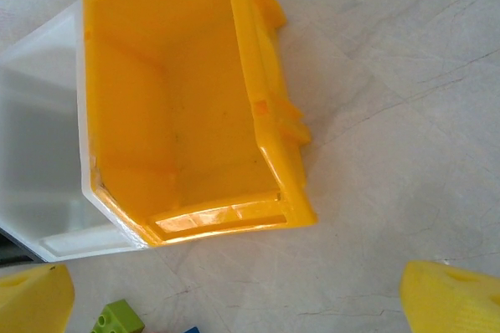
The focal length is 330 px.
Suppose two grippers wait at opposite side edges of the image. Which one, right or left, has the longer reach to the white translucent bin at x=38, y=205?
right

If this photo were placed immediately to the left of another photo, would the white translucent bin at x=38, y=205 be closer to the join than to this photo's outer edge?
no

